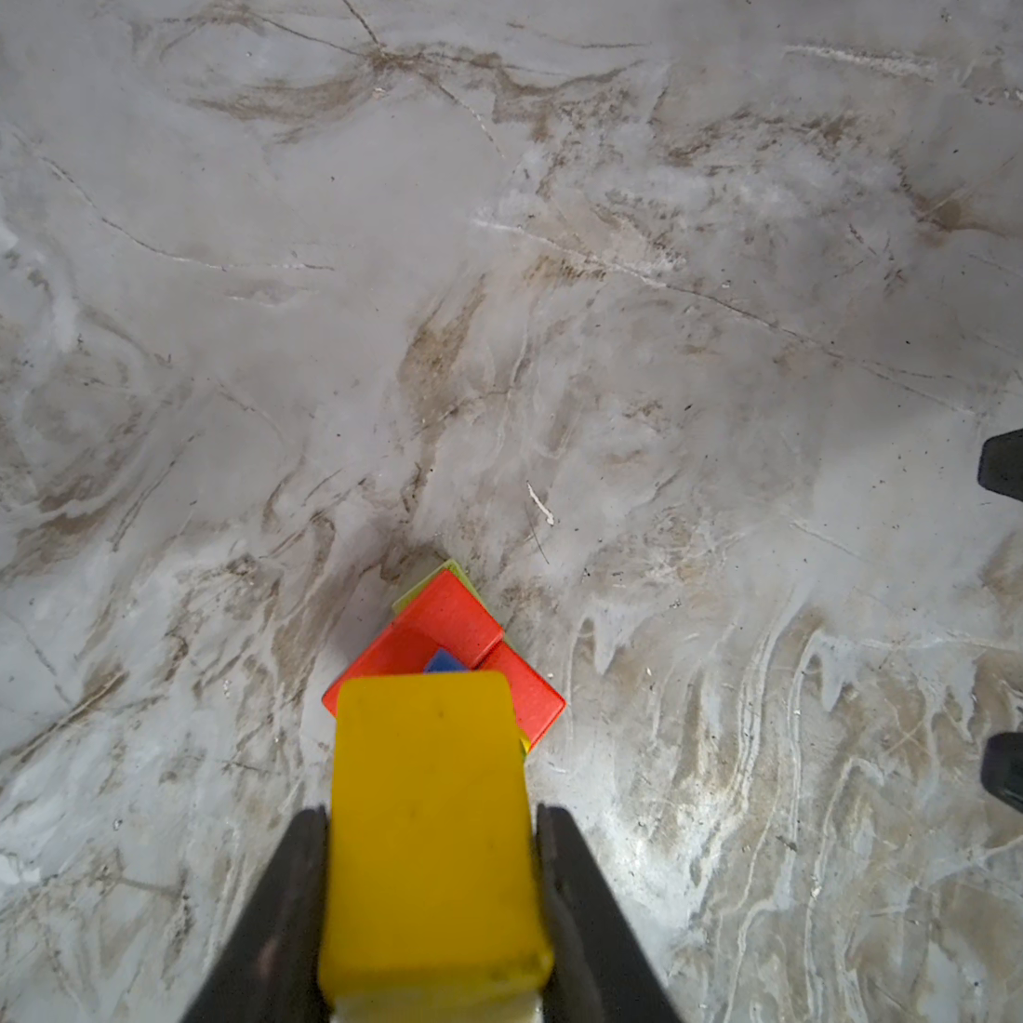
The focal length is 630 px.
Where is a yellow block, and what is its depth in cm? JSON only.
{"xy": [437, 947], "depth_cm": 7.9}
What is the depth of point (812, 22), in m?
0.281
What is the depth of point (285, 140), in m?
0.273
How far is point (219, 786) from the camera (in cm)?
25.0
